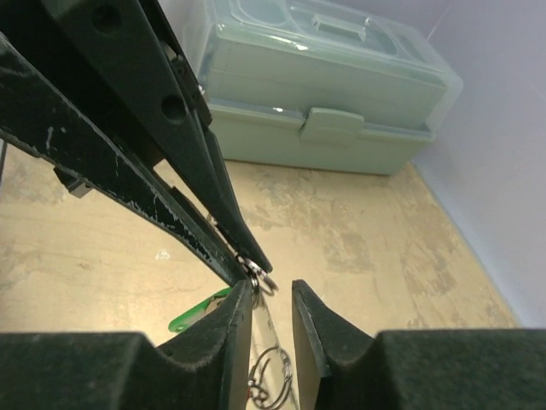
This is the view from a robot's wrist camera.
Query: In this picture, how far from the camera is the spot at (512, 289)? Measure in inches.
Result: 24.2 inches.
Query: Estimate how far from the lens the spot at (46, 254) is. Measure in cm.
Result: Depth: 41.5 centimeters.
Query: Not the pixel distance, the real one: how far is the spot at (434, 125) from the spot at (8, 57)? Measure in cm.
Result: About 64.5 centimeters apart.
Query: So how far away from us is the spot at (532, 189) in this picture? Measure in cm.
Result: The depth is 59.4 centimeters.
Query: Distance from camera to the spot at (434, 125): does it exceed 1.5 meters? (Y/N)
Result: N
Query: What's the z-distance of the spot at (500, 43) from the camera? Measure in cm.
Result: Depth: 64.2 centimeters.
